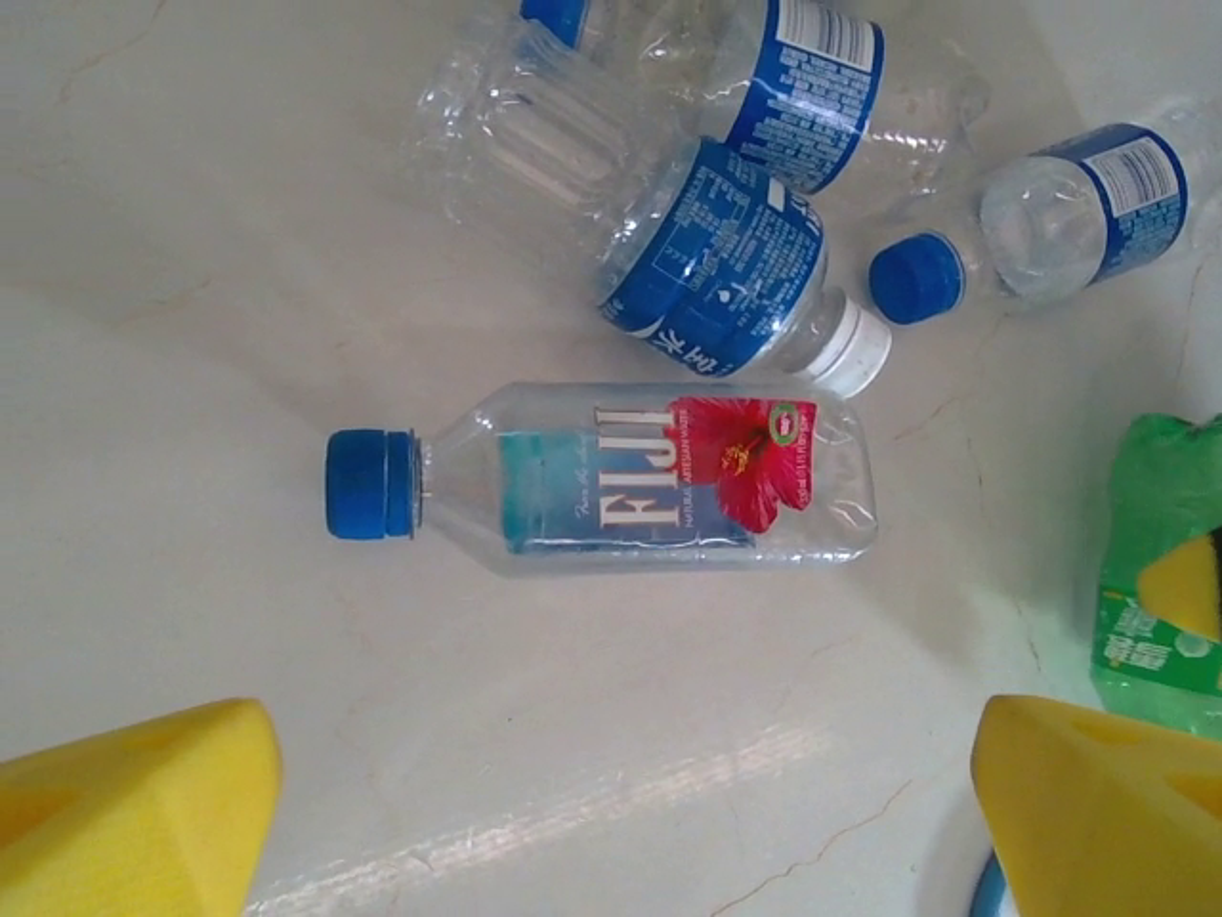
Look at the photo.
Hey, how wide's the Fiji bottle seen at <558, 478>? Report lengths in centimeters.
5.2 cm
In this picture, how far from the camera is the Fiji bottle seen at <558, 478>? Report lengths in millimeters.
200 mm
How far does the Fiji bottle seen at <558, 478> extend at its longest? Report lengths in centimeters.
16.0 cm
